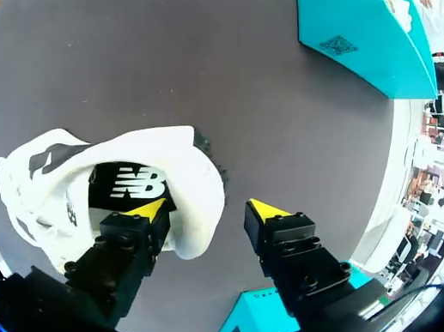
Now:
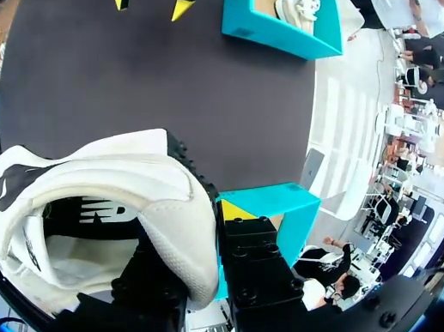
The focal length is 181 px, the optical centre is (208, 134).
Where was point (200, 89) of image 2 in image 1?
[259, 149]
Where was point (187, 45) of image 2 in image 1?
[239, 56]
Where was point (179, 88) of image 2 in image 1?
[219, 146]
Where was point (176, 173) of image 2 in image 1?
moved
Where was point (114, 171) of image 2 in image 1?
moved
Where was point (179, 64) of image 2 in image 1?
[222, 94]
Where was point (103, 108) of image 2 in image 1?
hidden
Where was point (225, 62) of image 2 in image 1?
[304, 96]
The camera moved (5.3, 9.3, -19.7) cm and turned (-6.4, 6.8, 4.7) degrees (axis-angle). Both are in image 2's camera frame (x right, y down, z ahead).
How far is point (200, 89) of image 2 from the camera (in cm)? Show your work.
In image 1: (259, 149)
Lens distortion: small
Corrected for the turn = (259, 149) rotated by (6.4, -6.8, -4.7) degrees = (237, 125)
Parallax in x = 237 - 200 = 37 px
Pixels from centre = 237 - 208 = 29 px
Depth = (focal length * move right - pixels from centre * move ahead) / parallax = (181 * 5.3 - 29 * (-19.7)) / 37 = (959.3 - (-571.3)) / 37 = 1530.6 / 37 = 41.4 cm
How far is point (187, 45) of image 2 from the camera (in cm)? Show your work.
In image 1: (239, 56)
Lens distortion: too large to triangulate
Estimated depth ≈ 37.7 cm
